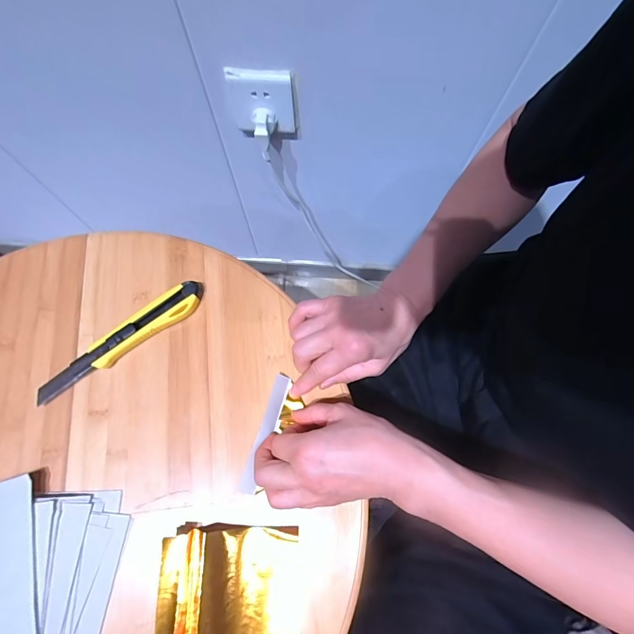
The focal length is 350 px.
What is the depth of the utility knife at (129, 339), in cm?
38.2
